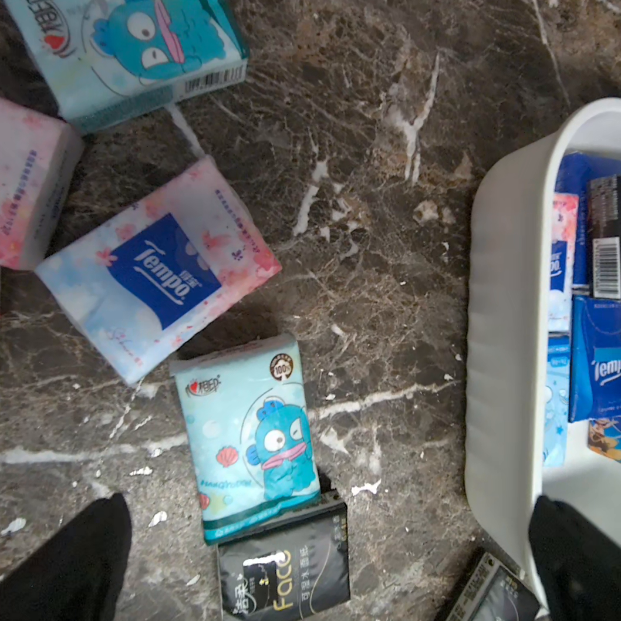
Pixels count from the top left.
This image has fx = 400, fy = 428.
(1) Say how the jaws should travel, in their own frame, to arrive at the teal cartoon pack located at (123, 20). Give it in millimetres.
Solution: 77mm left; 106mm up; 106mm forward
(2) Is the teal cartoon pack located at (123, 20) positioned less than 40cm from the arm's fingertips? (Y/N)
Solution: Y
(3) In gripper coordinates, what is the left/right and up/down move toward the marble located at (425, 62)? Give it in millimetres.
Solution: 49mm right; 97mm up
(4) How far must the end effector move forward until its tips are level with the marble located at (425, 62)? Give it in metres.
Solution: around 0.191m
